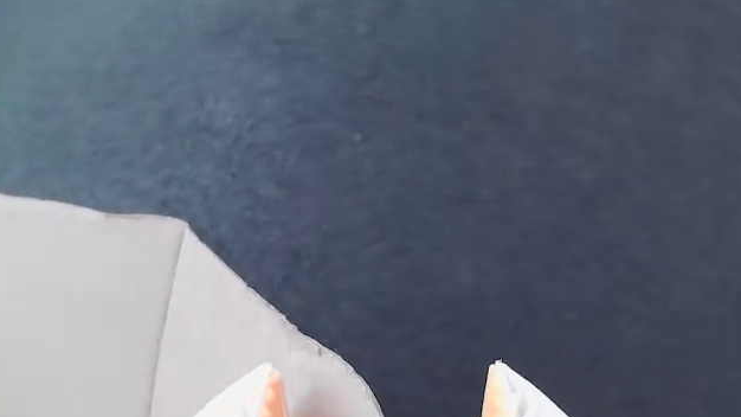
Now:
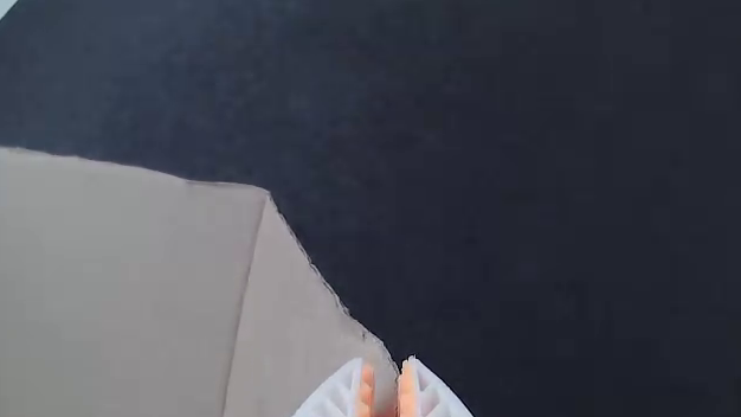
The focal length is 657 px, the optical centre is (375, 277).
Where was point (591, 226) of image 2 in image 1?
[532, 235]
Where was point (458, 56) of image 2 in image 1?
[387, 52]
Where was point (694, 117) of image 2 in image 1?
[645, 111]
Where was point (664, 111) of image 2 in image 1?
[612, 106]
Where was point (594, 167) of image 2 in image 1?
[535, 169]
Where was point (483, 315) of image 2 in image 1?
[415, 338]
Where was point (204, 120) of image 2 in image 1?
[120, 130]
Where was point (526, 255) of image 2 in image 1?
[460, 269]
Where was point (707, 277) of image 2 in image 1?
[662, 287]
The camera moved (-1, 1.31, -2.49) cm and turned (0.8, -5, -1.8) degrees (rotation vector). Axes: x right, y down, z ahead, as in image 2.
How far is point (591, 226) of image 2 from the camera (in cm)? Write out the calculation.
Same point in image 1: (532, 235)
Lens distortion: too large to triangulate
Depth ≈ 32.5 cm
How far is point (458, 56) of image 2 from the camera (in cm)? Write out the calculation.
Same point in image 1: (387, 52)
Lens distortion: too large to triangulate
Depth ≈ 40.4 cm
